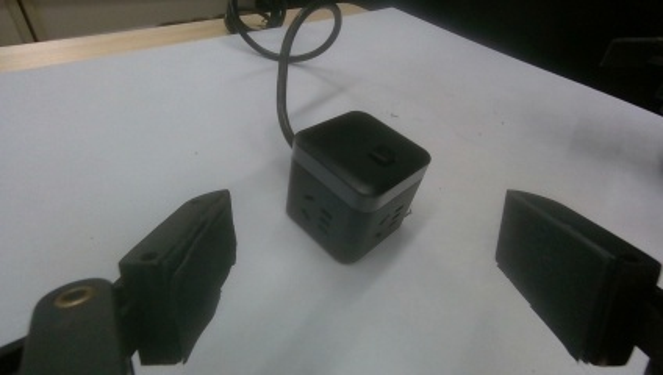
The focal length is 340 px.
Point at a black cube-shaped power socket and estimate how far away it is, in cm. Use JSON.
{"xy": [360, 166], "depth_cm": 17.0}
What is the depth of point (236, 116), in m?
0.28
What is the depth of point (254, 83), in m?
0.33
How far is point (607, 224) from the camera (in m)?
0.27
